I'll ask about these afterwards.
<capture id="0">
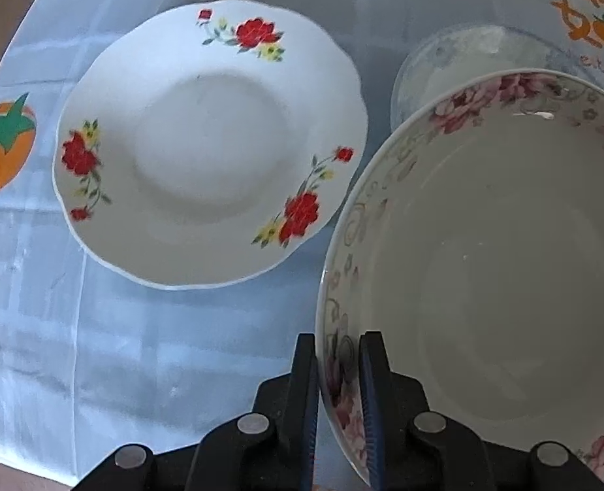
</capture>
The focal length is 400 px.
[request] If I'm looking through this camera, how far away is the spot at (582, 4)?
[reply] 27.0cm
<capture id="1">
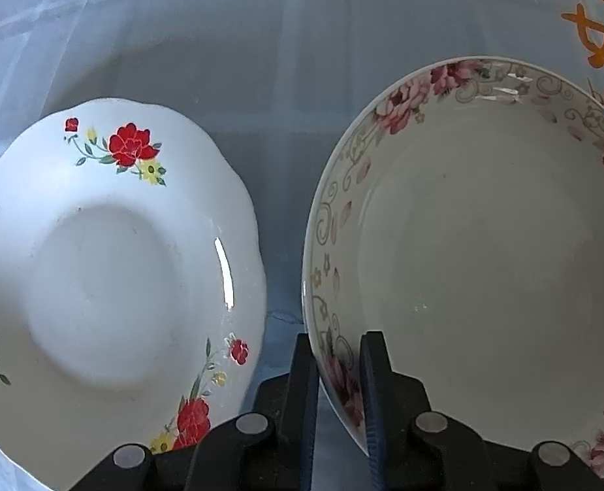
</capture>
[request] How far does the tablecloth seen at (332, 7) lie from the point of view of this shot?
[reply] 20.0cm
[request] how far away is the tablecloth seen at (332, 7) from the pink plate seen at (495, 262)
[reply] 16.4cm
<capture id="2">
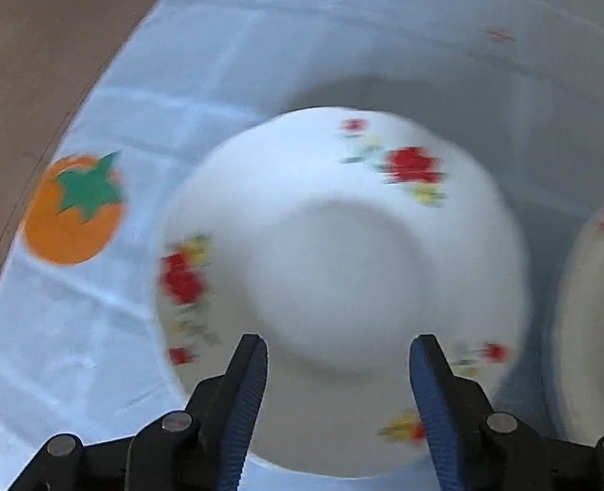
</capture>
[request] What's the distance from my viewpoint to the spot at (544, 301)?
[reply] 19.3cm
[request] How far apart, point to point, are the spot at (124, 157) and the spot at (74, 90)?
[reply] 151.0cm
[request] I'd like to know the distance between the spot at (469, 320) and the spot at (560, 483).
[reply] 12.4cm
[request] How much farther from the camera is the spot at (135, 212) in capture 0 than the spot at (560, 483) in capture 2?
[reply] 15.1cm
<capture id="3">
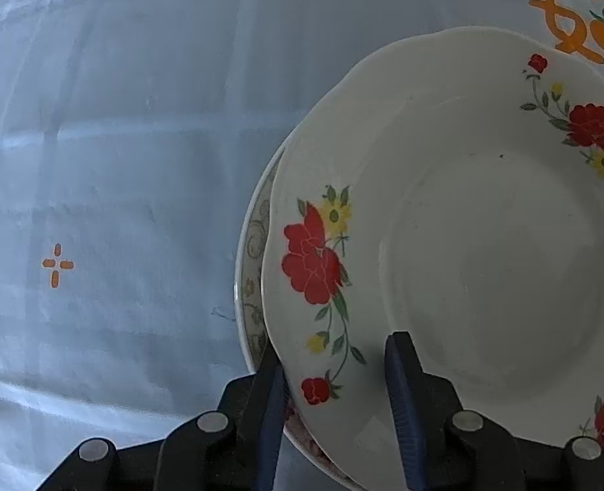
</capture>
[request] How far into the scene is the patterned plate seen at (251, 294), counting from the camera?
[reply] 12.2cm
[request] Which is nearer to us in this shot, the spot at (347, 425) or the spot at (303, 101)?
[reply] the spot at (347, 425)
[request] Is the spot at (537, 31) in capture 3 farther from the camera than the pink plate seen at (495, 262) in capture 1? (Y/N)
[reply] Y
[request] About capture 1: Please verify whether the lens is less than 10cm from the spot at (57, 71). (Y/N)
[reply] N
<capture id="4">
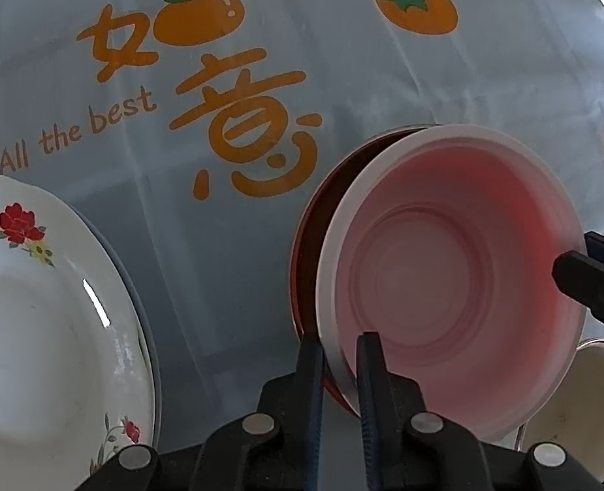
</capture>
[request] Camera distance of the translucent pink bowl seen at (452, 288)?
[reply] 18.0cm
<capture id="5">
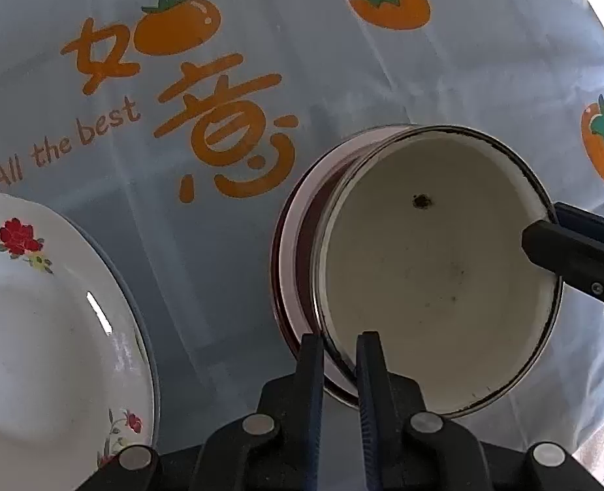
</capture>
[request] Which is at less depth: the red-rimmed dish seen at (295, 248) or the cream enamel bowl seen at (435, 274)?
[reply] the red-rimmed dish
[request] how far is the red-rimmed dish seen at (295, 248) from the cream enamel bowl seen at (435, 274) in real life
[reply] 6.8cm
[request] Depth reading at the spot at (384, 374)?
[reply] 9.6cm
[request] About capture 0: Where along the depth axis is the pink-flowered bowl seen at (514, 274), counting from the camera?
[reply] 14.0cm
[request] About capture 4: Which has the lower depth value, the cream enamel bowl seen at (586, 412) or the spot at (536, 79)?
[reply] the cream enamel bowl seen at (586, 412)
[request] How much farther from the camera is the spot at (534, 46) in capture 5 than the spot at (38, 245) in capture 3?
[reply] 9.0cm
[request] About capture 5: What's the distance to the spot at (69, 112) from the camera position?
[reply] 20.3cm
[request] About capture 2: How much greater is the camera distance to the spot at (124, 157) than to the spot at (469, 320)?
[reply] 6.5cm
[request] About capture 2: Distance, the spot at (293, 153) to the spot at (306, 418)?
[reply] 13.3cm
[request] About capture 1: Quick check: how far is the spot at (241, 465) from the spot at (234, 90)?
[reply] 17.5cm
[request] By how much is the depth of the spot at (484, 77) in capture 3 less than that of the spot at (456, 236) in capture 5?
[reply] 4.5cm
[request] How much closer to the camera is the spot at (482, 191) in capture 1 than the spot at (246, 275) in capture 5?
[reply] 5.7cm
